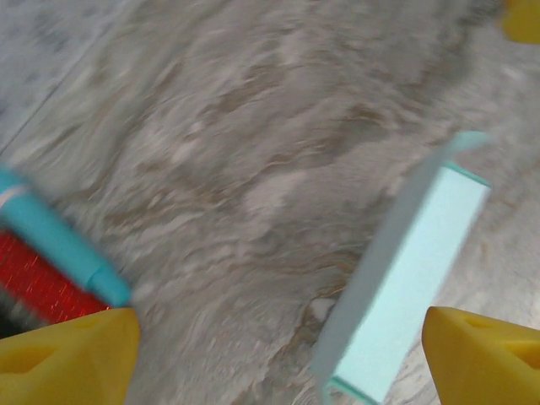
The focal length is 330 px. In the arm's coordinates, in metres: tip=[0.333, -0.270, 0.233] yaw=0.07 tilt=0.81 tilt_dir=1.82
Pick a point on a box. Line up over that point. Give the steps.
Box: pixel (405, 278)
Where the gripper would land: (323, 323)
Offset right in the image ≈ 0.055 m
Offset up in the image ≈ 0.025 m
Image right, in the arm's axes = (cos(yaw), sin(yaw)) = (cos(0.07), sin(0.07)) = (0.998, 0.070)
Image up, in the arm's axes = (-sin(yaw), cos(yaw)) = (-0.070, 0.998)
Move = offset right × image right + offset up × image up = 0.055 × (0.998, 0.070) + 0.025 × (-0.070, 0.998) = (0.053, 0.029) m
Target = tip + move = (0.333, -0.270) + (0.053, 0.029) = (0.386, -0.241) m
Distance to move = √(0.053² + 0.029²) = 0.060 m
Lined up before the move (within 0.02 m)? 0.060 ≥ 0.02, so no
